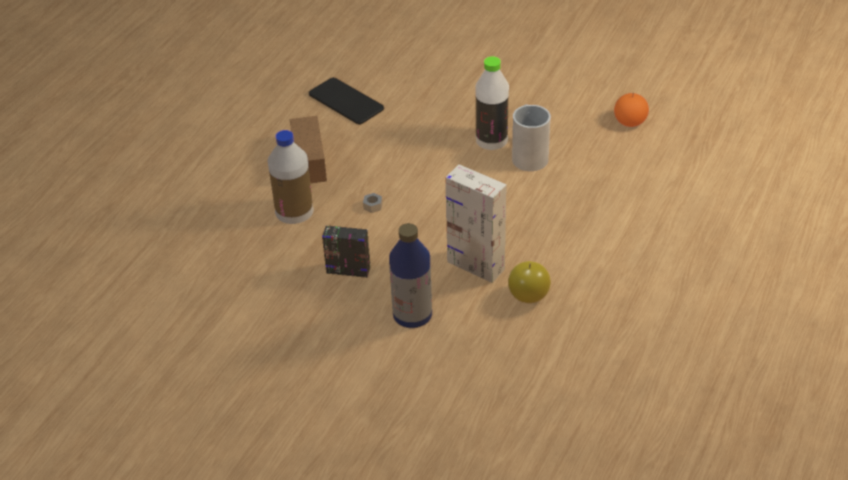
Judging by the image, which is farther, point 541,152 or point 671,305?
point 541,152

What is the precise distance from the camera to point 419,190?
91.48 inches

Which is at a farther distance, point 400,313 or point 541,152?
point 541,152

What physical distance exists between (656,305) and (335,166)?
66.3 centimetres

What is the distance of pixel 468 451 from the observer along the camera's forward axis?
189.0 cm

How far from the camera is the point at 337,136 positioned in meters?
2.446

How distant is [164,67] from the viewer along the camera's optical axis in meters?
2.629

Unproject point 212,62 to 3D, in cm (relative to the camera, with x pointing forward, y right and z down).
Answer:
(263.7, -43.7, -36.7)

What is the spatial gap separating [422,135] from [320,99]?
0.755ft

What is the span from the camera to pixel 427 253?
200.1cm

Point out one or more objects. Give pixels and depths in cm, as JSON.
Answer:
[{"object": "mug", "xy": [531, 137], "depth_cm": 229.9}, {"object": "bottle", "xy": [410, 279], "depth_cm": 199.8}]

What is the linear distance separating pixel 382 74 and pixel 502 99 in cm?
35.4

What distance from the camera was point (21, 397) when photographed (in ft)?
6.537

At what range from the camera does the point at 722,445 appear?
74.20 inches

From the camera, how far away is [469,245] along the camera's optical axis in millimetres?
2120

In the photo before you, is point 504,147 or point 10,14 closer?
point 504,147

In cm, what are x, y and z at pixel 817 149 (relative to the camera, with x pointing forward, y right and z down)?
(237.5, 73.2, -16.8)

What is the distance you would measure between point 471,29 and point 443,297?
2.594 feet
